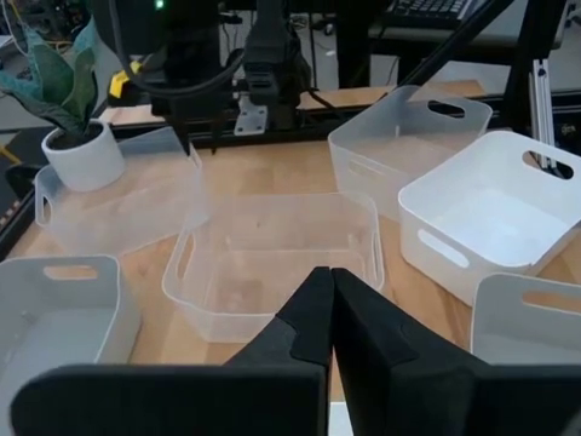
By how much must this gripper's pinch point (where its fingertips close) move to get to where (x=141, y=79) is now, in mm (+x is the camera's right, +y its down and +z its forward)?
(-140, -140, 230)

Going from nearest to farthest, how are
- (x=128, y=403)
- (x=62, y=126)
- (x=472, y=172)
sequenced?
(x=128, y=403) < (x=472, y=172) < (x=62, y=126)

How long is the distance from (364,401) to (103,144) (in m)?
0.61

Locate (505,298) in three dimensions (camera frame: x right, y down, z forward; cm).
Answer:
(18.0, 6.7, 32.4)

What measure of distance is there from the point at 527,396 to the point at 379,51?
2.976 feet

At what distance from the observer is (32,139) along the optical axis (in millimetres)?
2559

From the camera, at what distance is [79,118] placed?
56.1 centimetres

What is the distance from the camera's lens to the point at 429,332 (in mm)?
69

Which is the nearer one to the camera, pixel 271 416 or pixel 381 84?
pixel 271 416

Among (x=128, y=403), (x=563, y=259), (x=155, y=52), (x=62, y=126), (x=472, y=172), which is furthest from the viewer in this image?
(x=62, y=126)

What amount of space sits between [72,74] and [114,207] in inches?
7.24

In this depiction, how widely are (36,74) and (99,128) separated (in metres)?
0.13

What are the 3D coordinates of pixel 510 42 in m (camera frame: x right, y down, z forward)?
(0.397, -0.316, 0.702)

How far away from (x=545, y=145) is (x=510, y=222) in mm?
94

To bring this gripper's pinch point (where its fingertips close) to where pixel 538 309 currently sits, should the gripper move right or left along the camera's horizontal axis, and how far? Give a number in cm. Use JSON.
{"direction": "right", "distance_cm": 19.5}

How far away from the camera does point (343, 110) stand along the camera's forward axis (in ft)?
2.20

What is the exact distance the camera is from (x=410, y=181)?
1.397 feet

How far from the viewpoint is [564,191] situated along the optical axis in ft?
1.41

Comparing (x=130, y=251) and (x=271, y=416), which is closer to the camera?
(x=271, y=416)

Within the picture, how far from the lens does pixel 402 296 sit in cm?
40.5

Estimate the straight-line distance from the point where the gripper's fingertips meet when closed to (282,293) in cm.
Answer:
32.0

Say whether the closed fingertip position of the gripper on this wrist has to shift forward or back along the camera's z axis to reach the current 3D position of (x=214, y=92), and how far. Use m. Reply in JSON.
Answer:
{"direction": "forward", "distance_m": 0.254}

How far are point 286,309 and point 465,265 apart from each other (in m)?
0.32

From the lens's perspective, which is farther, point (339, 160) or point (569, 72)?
point (569, 72)

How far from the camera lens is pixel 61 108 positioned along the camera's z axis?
0.53 m

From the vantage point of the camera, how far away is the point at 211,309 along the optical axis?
417 mm

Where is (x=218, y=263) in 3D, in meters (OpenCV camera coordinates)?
(-0.085, 0.054, 0.466)
